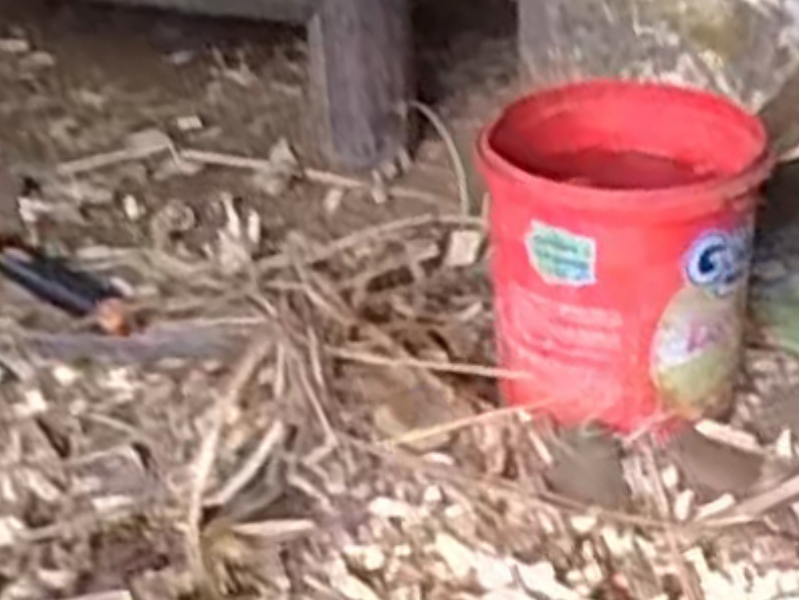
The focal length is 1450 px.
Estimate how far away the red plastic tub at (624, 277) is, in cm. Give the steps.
Endpoints: (624, 79), (624, 433)
Actual span ≈ 18.6 cm
Span in pixels = 433 - 79 = 354 px
Distance = focal length * actual span / span in pixels = 1450 * 18.6 / 354 = 76.2 cm
